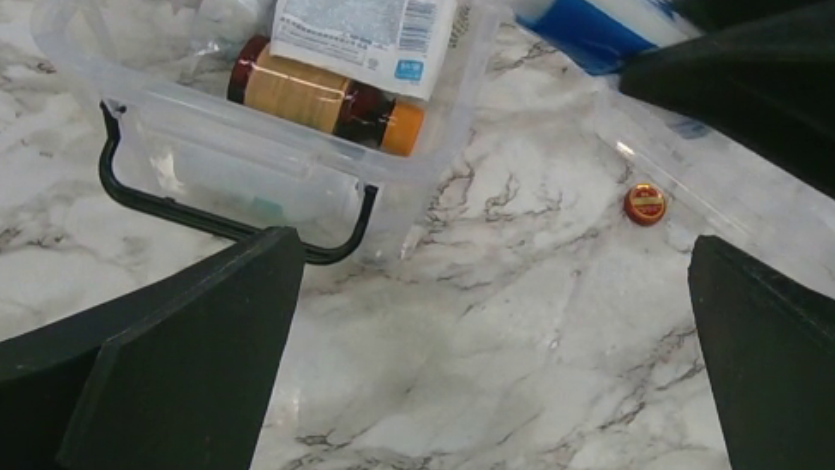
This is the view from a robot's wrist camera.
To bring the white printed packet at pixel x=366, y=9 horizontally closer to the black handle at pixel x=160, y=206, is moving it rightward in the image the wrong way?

yes

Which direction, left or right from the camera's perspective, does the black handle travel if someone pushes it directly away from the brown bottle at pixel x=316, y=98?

left

